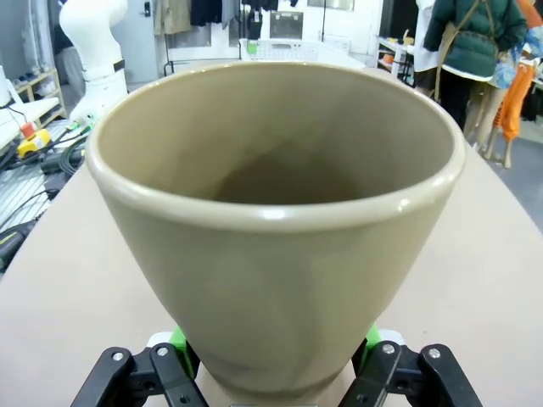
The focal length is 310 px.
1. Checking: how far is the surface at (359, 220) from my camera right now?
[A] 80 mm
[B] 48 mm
B
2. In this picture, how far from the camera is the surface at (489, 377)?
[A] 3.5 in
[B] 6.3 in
B
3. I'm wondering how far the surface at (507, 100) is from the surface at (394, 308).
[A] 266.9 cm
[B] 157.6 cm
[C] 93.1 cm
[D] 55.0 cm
A
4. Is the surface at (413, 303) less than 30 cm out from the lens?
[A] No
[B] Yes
B
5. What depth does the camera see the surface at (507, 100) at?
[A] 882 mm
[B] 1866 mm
B
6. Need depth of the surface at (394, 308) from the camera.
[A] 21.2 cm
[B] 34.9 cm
A
